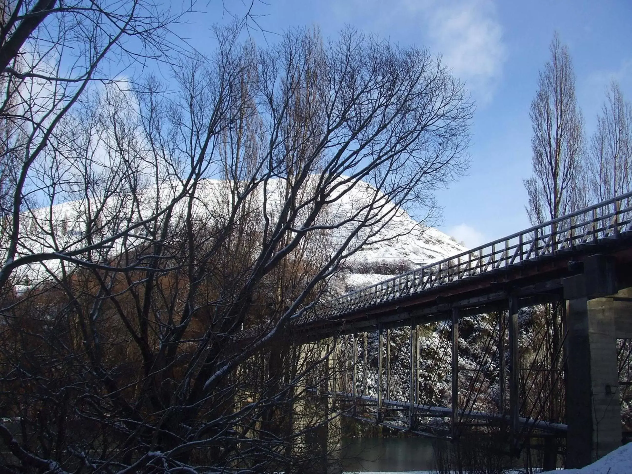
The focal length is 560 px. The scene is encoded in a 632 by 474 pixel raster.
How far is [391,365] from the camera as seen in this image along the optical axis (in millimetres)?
57438

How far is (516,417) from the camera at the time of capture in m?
18.6

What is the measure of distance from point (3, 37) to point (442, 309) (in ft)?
71.0

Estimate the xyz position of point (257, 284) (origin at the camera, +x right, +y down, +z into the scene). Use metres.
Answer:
(-1.08, 0.87, 10.32)

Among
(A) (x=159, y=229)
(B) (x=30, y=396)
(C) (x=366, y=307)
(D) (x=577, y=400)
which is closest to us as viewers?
(B) (x=30, y=396)

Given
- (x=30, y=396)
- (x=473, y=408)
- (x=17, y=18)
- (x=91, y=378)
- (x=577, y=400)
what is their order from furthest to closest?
(x=473, y=408), (x=577, y=400), (x=91, y=378), (x=30, y=396), (x=17, y=18)

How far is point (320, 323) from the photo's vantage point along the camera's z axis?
14148 mm

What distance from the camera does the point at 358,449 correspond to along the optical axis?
105ft

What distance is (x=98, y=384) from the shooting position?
8.38 m

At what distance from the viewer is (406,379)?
54938 millimetres

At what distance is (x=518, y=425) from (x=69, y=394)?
615 inches

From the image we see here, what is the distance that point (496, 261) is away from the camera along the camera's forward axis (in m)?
20.2

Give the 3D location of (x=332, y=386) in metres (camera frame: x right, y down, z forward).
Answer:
(0.47, 4.18, 15.74)

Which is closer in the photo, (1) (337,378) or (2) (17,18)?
(2) (17,18)

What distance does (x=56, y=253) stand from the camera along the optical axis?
514cm

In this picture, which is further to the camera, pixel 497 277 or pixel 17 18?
pixel 497 277

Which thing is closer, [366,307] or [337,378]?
[337,378]

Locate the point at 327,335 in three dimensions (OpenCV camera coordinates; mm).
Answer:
(278, 2354, 13484)

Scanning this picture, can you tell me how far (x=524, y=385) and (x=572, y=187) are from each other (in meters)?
12.3

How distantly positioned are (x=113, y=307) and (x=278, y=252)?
3.21 m

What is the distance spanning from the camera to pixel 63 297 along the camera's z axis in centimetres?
816

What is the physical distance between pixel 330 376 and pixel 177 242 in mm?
3846

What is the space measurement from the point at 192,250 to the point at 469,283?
1564 cm
